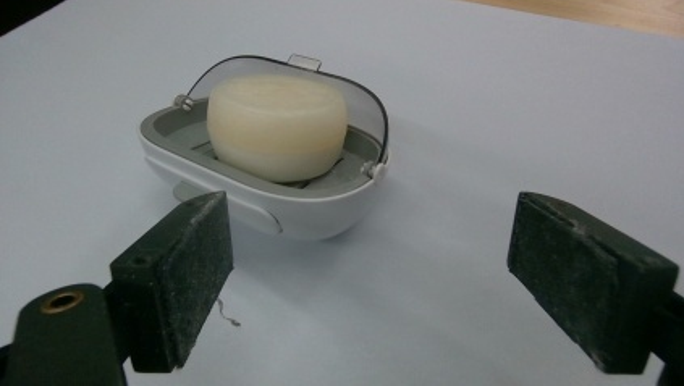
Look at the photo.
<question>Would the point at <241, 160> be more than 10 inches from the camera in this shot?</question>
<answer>nope</answer>
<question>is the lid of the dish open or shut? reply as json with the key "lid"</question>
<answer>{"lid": "open"}</answer>
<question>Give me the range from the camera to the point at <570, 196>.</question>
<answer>~7.3 inches</answer>
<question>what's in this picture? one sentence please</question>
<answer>a round, cream-coloured bar of soap sits in a white and grey soap dish with a see-through lid, on a pale surface between two dark gripper fingers.</answer>
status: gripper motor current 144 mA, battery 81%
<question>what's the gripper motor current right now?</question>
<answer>144 mA</answer>
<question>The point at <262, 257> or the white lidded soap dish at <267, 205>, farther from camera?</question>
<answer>the point at <262, 257></answer>
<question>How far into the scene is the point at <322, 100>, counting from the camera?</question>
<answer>~6.2 inches</answer>
